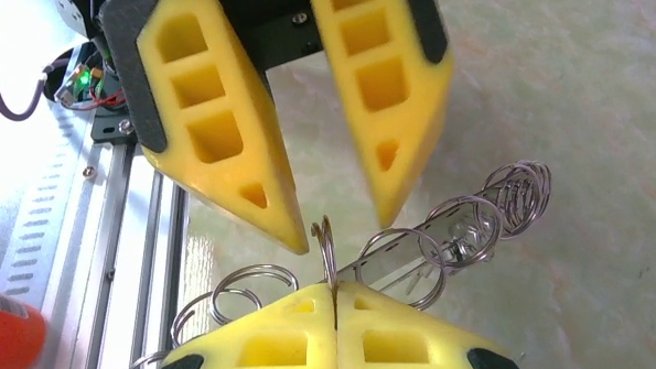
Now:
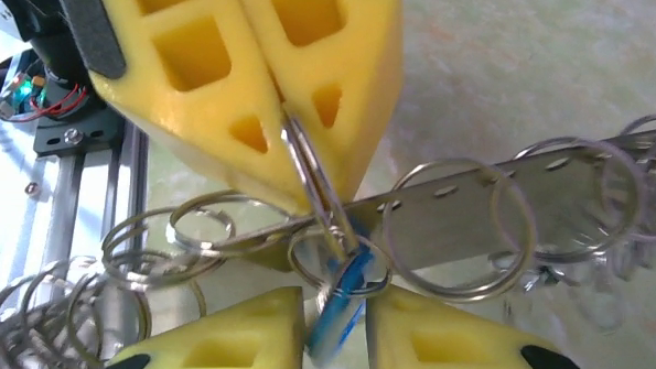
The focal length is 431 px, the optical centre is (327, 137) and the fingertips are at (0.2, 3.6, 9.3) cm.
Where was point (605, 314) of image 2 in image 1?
[609, 332]
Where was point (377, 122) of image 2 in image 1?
[419, 166]
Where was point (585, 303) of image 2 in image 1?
[592, 321]
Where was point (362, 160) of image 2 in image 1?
[404, 194]
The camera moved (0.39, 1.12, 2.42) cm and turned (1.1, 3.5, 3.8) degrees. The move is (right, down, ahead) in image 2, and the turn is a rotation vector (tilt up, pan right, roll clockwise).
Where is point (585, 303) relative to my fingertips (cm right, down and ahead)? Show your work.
In image 1: (592, 321)
Lens distortion: small
Corrected for the turn = (592, 321) rotated by (-1.1, -3.5, -3.8) degrees = (570, 307)
Shift in x = 570 − 585 = -15 px
Pixels from centre = 570 − 327 = 243 px
Depth = (focal length × move right − pixels from centre × move ahead) / shift = (431 × 0.39 − 243 × 2.42) / (-15) = (168.09 − 588.06) / (-15) = -419.97 / (-15) = 28.0 cm
Right of the camera ≈ 17.1 cm
Down from the camera ≈ 11.0 cm
From the fingertips = (right, down, depth) − fingertips = (17.1, 11.0, 28.0) − (0.2, 3.6, 9.3) = (16.9, 7.4, 18.7) cm
Between the fingers? no
